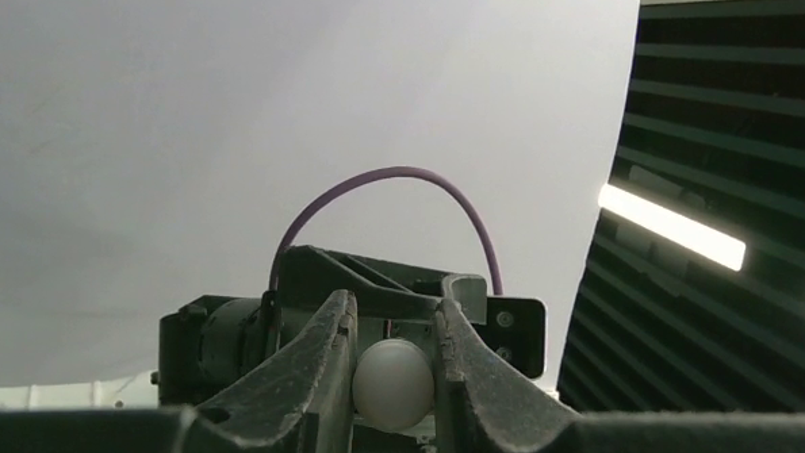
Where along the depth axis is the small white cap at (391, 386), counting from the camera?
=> Close to 121 mm.
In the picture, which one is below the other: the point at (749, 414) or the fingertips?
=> The point at (749, 414) appears below the fingertips in the picture.
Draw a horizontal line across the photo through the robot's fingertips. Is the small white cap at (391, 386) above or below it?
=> In the photo, the small white cap at (391, 386) is below the robot's fingertips.
